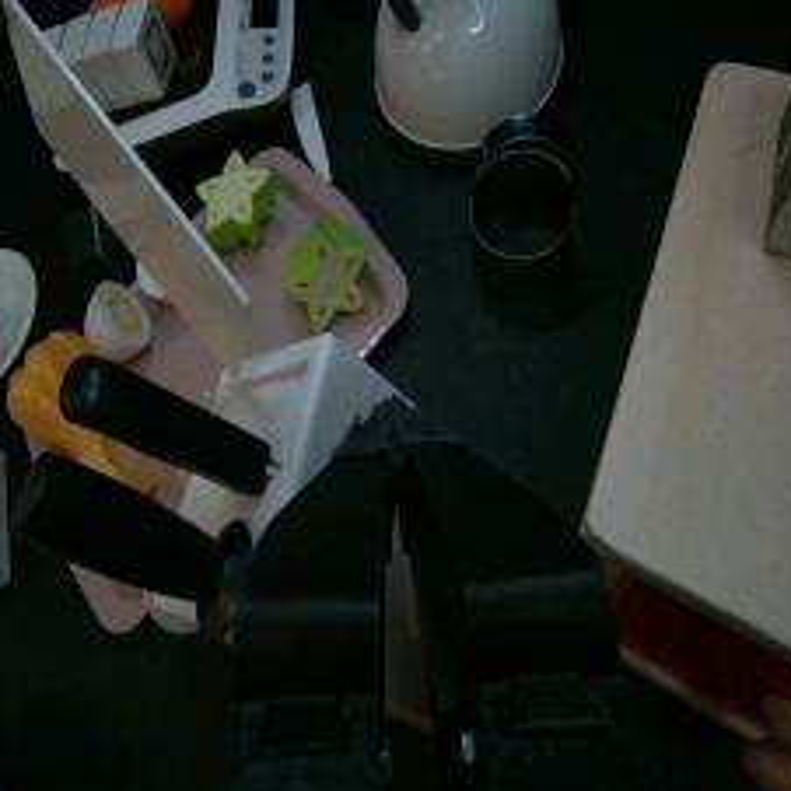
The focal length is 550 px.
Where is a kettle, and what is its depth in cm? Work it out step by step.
Pixel: (467, 26)
Endpoints: (376, 36), (558, 36)
Size in pixels = 558 − 376 = 182 px
Physical size ≈ 10.8 cm
Depth = focal length × physical size / size in pixels = 550 × 10.8 / 182 = 32.6 cm
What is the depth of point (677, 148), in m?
0.310
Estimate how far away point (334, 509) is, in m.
0.093
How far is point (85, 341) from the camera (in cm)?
32.3
